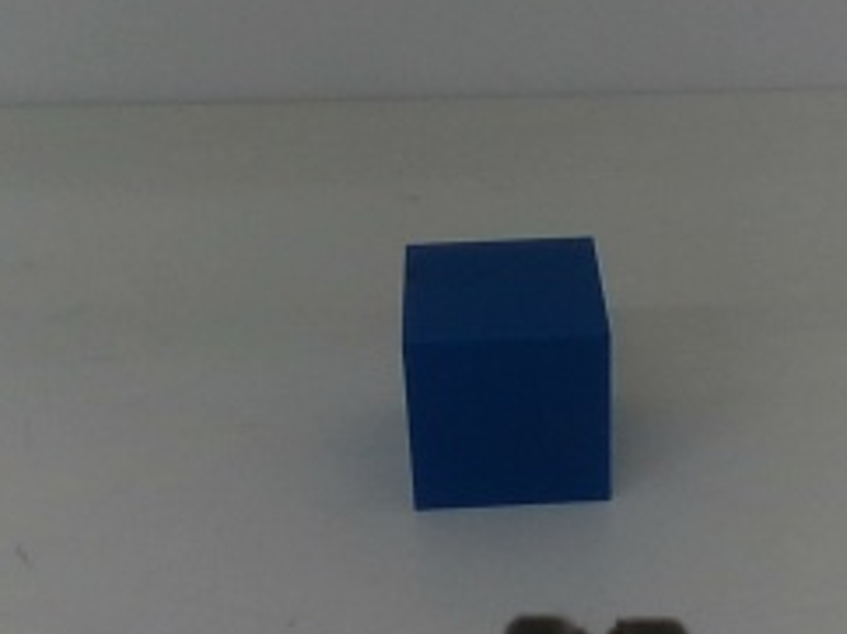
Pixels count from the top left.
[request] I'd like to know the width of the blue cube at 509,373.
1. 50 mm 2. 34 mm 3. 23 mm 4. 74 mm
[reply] 1
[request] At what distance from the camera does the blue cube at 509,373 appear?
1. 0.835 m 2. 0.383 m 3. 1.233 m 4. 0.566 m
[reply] 2
